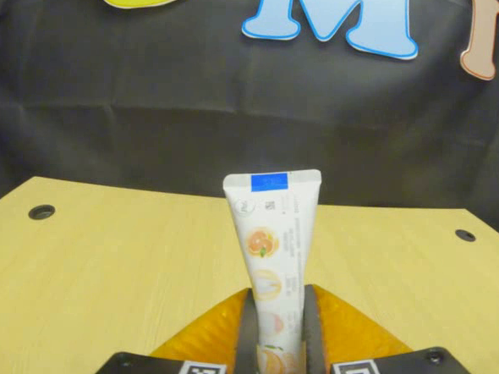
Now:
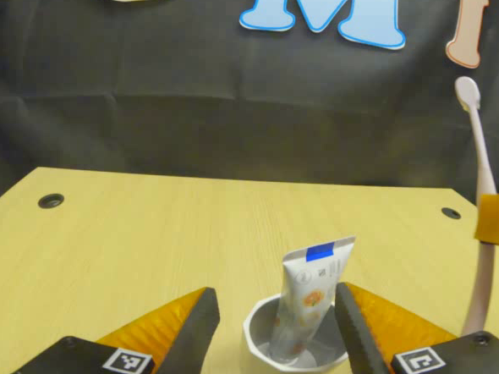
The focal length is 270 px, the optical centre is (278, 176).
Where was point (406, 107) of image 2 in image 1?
[418, 121]
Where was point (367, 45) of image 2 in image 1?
[377, 54]
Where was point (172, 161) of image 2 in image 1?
[169, 176]
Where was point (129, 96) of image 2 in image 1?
[127, 106]
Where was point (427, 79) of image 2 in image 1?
[441, 91]
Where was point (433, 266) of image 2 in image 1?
[445, 295]
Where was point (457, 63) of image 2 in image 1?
[472, 74]
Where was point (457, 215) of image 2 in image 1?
[472, 237]
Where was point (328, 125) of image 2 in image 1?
[335, 141]
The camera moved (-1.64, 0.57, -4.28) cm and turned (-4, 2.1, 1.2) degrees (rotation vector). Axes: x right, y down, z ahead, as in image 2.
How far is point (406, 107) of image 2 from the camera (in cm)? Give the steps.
Match in image 1: (418, 121)
Lens distortion: too large to triangulate
Depth by eye ≈ 63.5 cm
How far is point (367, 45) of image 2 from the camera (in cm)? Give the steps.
Match in image 1: (377, 54)
Lens distortion: too large to triangulate
Depth by eye ≈ 55.6 cm
